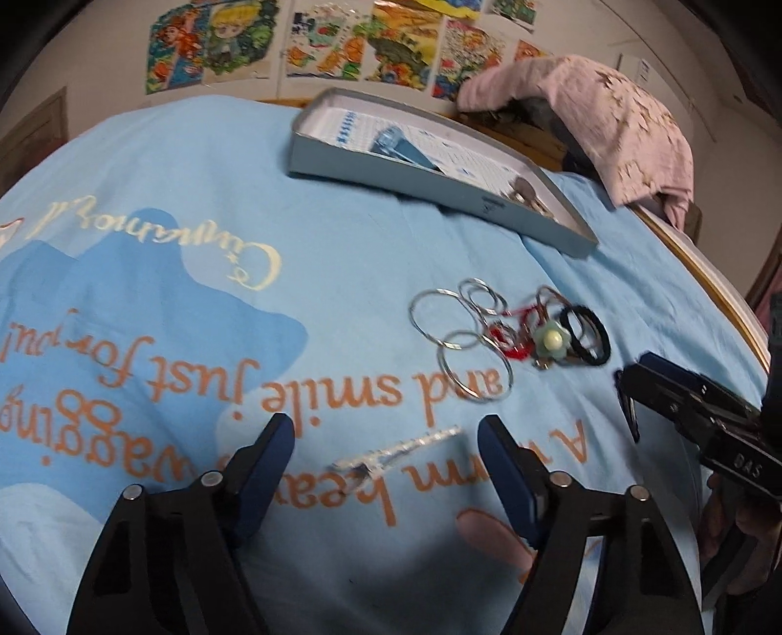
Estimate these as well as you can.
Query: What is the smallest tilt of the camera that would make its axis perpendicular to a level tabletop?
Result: 46°.
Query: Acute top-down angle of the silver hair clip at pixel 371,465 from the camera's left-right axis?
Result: 23°.
